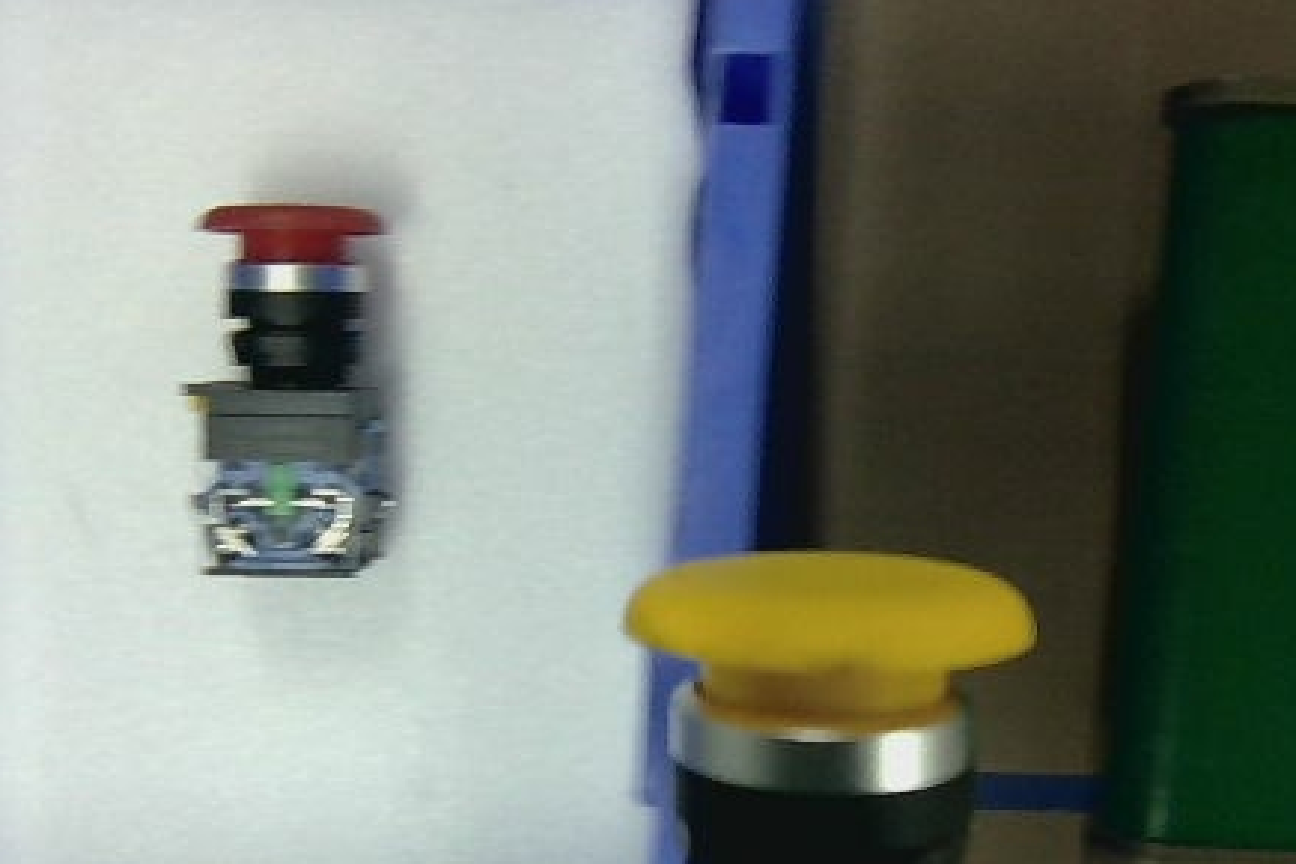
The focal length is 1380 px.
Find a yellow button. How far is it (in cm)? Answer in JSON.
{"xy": [835, 639], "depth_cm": 12.8}
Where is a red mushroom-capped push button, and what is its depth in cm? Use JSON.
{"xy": [278, 233], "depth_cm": 28.3}
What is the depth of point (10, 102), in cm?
31.0
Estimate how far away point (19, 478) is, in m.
0.321
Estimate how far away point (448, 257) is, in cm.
31.5
